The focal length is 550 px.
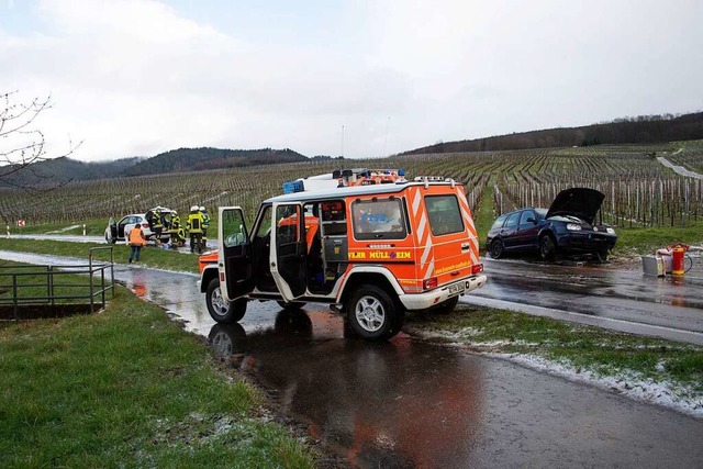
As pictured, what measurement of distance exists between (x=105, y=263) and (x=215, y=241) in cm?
691

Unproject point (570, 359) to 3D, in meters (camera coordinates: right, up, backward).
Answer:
(2.44, -1.39, -6.13)

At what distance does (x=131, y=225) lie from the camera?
2731cm

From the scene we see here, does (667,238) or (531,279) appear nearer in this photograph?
(531,279)

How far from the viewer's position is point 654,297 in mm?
9914

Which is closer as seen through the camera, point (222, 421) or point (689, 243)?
point (222, 421)

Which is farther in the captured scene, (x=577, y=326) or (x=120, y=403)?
(x=577, y=326)

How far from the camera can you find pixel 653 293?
404 inches

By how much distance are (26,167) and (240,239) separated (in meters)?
3.77

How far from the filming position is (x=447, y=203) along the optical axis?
27.1 feet

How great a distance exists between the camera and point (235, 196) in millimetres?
59406

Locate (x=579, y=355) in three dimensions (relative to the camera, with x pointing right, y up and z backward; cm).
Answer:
(258, -137, -623)

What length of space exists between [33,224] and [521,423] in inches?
2431

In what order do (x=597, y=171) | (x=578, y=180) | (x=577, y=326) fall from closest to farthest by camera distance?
(x=577, y=326) < (x=578, y=180) < (x=597, y=171)

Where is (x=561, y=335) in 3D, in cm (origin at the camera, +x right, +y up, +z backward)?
(270, -130, -706)

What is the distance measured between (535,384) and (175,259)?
16406 mm

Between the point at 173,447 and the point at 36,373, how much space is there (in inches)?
131

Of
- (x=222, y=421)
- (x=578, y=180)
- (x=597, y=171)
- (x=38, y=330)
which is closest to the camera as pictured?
(x=222, y=421)

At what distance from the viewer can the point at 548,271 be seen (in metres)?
13.8

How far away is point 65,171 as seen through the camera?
6.98 metres

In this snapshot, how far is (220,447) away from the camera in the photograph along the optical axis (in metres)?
4.55

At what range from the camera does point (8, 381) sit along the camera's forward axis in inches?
261

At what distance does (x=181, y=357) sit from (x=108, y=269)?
1316cm
